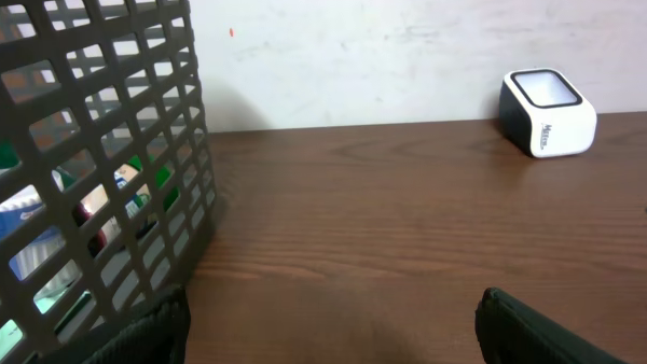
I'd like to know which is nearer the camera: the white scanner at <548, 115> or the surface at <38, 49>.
surface at <38, 49>
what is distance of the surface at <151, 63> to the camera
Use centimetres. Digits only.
24.2
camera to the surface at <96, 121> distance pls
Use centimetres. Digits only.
19.2
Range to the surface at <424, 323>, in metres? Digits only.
0.273
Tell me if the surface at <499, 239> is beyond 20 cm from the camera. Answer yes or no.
yes
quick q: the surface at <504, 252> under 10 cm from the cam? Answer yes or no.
no
